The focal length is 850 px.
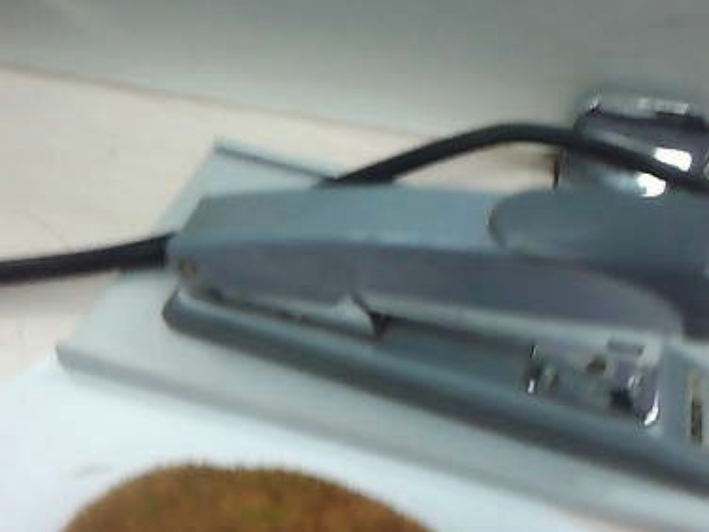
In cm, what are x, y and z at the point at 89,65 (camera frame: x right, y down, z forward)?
(-8.8, -6.7, 29.1)

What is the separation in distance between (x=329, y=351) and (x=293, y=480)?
0.069 meters

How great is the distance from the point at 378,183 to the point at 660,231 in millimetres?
104

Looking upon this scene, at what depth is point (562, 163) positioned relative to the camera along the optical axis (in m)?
0.264

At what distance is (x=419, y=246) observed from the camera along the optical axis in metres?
0.172

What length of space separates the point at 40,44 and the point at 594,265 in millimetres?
210

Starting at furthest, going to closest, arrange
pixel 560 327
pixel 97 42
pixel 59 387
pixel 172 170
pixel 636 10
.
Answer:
pixel 97 42 > pixel 172 170 > pixel 636 10 > pixel 59 387 > pixel 560 327

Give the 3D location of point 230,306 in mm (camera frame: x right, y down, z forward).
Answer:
(-29, 9, 200)

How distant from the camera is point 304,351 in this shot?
196mm

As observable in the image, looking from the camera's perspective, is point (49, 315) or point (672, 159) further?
point (672, 159)

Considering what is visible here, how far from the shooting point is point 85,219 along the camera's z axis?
24.2 centimetres

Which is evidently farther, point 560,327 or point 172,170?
point 172,170

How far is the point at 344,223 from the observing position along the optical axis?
181 mm

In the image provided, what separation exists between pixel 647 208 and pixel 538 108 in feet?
0.355

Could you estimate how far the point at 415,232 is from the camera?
174mm

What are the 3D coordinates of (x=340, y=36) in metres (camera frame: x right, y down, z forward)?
(-0.004, -0.070, 0.263)

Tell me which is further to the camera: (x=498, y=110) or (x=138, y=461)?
(x=498, y=110)

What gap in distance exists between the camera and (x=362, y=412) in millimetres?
195

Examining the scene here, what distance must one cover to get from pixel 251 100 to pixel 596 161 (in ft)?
0.372

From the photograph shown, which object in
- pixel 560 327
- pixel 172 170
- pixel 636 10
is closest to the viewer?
pixel 560 327

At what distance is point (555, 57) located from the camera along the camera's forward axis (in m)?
0.253

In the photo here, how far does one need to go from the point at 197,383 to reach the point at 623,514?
99mm

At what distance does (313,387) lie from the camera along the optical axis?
198 millimetres
